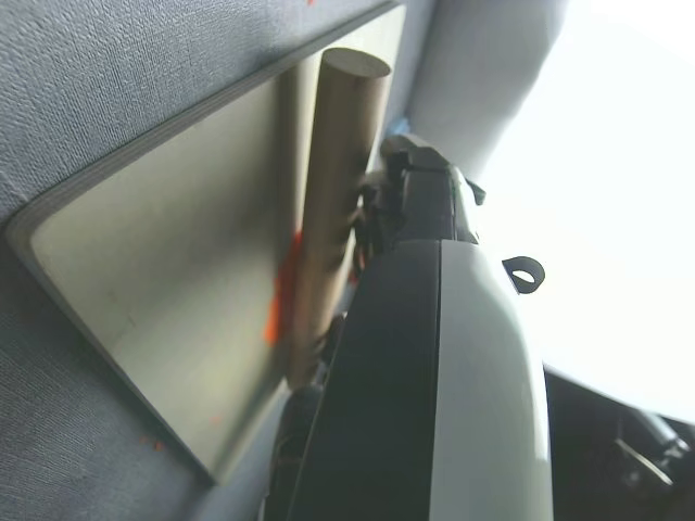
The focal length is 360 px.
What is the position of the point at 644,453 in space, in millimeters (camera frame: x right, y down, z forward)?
(300, 193, 387)

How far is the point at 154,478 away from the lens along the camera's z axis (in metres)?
0.180

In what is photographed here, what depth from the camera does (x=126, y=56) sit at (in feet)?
0.258

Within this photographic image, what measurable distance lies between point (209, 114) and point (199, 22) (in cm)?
2.3

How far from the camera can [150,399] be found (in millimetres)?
136

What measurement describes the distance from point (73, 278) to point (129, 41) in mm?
56

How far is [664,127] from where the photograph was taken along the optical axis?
0.292 meters

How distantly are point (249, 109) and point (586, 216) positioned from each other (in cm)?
35.7

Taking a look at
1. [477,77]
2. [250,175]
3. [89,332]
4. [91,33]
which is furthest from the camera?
[477,77]

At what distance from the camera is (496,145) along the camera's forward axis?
34.0cm

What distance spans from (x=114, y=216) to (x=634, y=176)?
15.46 inches

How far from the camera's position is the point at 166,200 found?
4.03 inches

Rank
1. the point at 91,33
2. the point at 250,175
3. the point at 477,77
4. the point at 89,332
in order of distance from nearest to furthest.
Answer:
the point at 91,33, the point at 89,332, the point at 250,175, the point at 477,77

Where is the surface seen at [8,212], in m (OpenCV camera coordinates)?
(-0.073, -0.013, 0.070)

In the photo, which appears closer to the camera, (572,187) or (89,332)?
(89,332)

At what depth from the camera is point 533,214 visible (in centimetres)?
37.9

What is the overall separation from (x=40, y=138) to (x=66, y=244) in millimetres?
23

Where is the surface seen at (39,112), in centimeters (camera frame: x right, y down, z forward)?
(-6.5, -3.2, 6.8)

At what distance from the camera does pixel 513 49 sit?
28.3 centimetres

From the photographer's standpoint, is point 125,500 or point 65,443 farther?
point 125,500

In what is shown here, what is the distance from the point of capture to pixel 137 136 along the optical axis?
0.298 feet

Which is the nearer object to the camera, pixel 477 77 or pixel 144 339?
pixel 144 339

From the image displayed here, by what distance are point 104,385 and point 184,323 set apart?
1.23 inches
